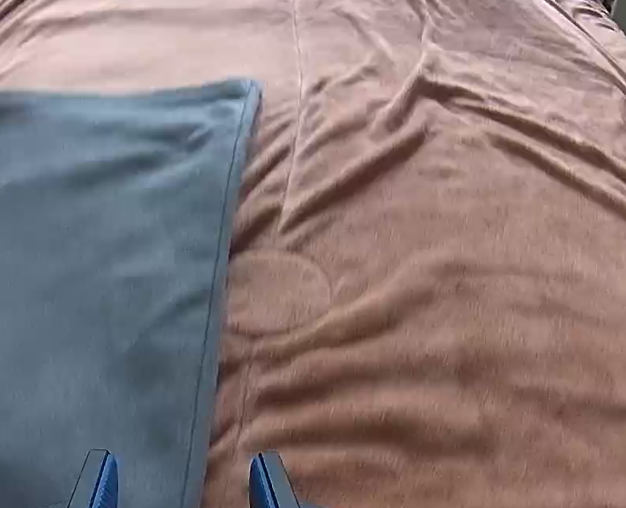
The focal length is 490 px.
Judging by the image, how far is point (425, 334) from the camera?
22.9cm

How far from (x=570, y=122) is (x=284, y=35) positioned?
0.835ft

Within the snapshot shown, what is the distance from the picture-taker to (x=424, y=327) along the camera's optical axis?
0.231 m

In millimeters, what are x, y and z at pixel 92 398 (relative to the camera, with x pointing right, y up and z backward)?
(-90, -59, -188)

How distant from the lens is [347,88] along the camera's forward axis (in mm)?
363

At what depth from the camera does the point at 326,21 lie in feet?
1.481

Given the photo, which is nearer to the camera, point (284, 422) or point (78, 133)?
point (284, 422)

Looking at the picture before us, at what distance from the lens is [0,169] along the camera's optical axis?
29.3 cm

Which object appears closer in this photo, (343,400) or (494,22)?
(343,400)

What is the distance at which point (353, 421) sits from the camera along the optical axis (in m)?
0.198

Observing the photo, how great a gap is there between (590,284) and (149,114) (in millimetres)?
301

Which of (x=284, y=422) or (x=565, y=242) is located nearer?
(x=284, y=422)

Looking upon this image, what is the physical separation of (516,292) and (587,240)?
0.263 feet

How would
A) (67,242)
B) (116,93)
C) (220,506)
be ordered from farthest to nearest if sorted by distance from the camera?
1. (116,93)
2. (67,242)
3. (220,506)

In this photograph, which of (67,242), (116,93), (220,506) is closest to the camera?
(220,506)

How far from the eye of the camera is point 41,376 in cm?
19.4

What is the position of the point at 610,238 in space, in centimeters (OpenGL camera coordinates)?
(19.7, 2.0, -29.0)

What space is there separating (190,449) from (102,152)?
0.210 metres

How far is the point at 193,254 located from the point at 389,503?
0.482ft

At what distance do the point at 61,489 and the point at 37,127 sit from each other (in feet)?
0.870

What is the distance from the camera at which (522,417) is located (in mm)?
206

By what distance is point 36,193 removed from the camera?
27.7 centimetres

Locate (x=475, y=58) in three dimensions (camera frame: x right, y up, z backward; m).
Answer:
(0.156, 0.182, -0.425)
